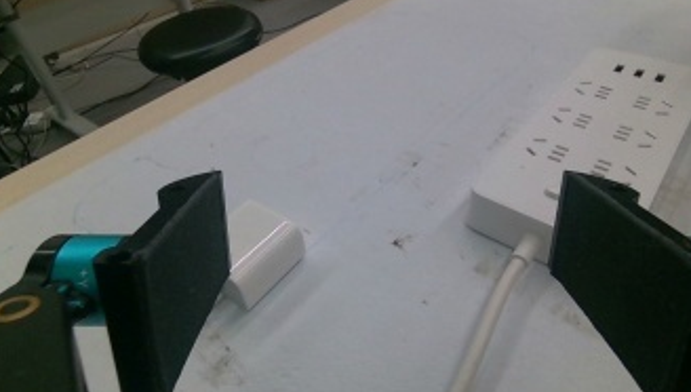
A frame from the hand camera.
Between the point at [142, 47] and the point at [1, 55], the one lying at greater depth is the point at [1, 55].
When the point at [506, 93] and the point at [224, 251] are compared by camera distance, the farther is the point at [506, 93].
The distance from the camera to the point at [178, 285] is 7.9 cm.
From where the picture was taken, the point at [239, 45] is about 111.8 cm away.
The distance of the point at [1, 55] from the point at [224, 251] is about 273.8 cm.
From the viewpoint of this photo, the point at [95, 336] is 24.8 cm away.
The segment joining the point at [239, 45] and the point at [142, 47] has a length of 23.8 cm.
